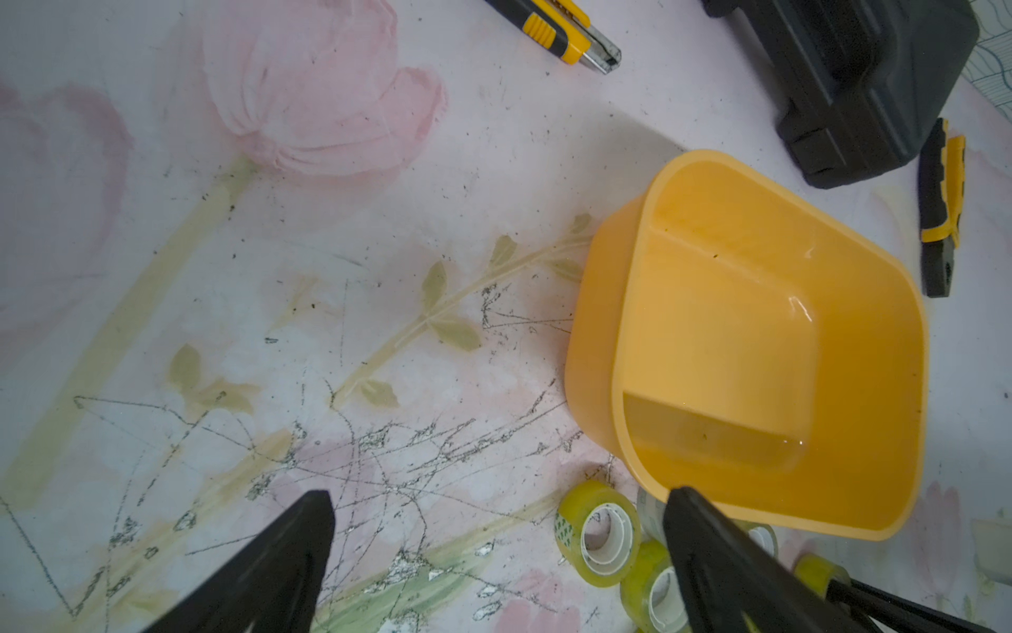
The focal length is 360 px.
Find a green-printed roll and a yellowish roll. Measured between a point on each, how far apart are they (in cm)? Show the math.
Green-printed roll: pixel (651, 596), depth: about 20.5 cm
Yellowish roll: pixel (592, 502), depth: about 19.8 cm
Difference in the image plane: about 6.6 cm
Depth difference = 20.5 - 19.8 = 0.7 cm
Total distance = sqrt(difference in the image plane^2 + depth difference^2) = sqrt(6.6^2 + 0.7^2) = 6.6 cm
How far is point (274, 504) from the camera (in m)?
0.161
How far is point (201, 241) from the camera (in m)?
0.158
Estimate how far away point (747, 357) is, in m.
0.261
